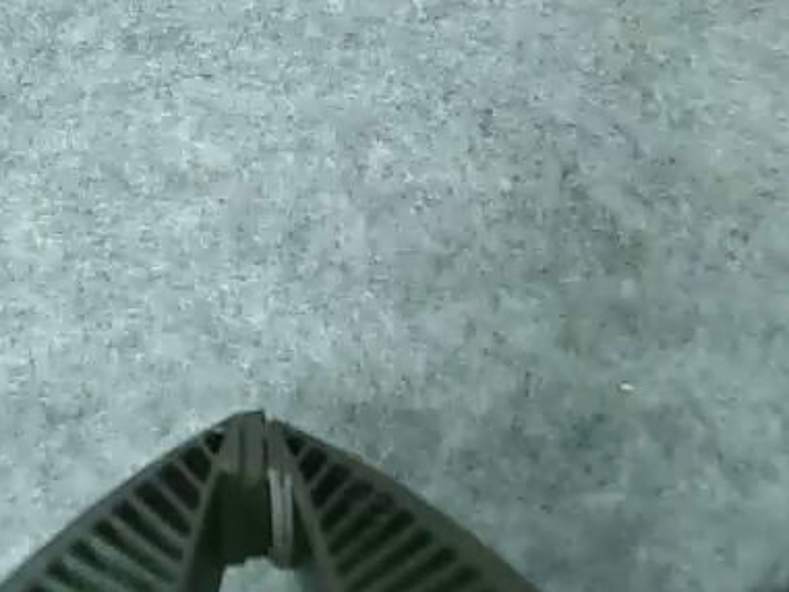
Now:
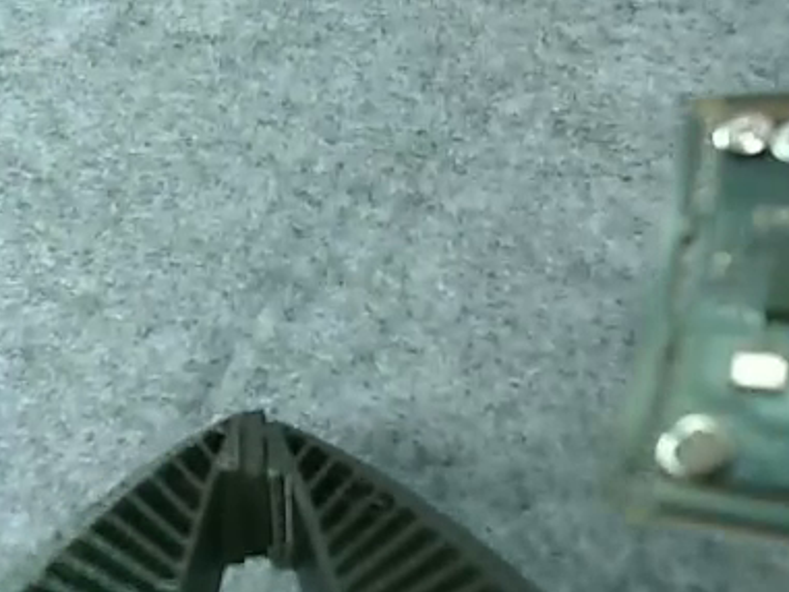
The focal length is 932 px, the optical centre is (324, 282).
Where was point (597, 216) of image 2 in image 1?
[186, 123]
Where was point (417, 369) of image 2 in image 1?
[31, 331]
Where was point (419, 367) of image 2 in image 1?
[32, 328]
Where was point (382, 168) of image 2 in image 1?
out of view
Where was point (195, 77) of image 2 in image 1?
out of view
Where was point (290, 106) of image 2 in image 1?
out of view
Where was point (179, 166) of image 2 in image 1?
out of view
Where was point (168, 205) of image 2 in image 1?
out of view
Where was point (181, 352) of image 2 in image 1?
out of view
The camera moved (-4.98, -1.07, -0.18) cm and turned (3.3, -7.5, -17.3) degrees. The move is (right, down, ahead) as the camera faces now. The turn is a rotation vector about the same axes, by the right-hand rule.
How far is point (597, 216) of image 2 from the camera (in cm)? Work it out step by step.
In image 1: (186, 123)
Lens distortion: small
Corrected for the turn = (186, 123) rotated by (-3.3, 7.5, 17.3) degrees = (352, 163)
Disparity in x = 352 - 597 = -245 px
Pixels from centre = 352 - 324 = 28 px
Depth = (focal length · move right - pixels from centre · move ahead) / disparity = (932 · (-4.98) - 28 · (-0.18)) / (-245) = (-4641.36 - (-5.04)) / (-245) = -4636.32 / (-245) = 18.9 cm
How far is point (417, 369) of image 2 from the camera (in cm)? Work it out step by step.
In image 1: (31, 331)
Lens distortion: small
Corrected for the turn = (31, 331) rotated by (-3.3, 7.5, 17.3) degrees = (149, 313)
Disparity in x = 149 - 417 = -268 px
Pixels from centre = 149 - 324 = -175 px
Depth = (focal length · move right - pixels from centre · move ahead) / disparity = (932 · (-4.98) - (-175) · (-0.18)) / (-268) = (-4641.36 - 31.5) / (-268) = -4672.86 / (-268) = 17.4 cm
